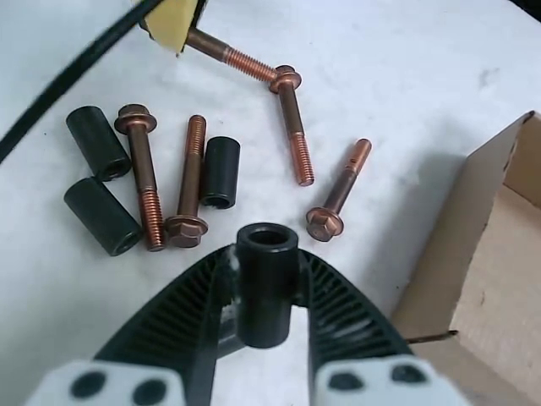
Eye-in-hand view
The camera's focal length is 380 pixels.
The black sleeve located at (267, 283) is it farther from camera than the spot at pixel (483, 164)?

nope

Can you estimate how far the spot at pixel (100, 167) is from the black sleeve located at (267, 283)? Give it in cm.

around 10.9 cm

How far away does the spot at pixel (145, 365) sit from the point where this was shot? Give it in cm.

around 8.0 cm

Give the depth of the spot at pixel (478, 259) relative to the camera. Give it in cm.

around 22.9 cm

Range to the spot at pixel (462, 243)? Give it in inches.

around 7.3 in

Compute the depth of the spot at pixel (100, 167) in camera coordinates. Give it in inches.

around 7.0 in

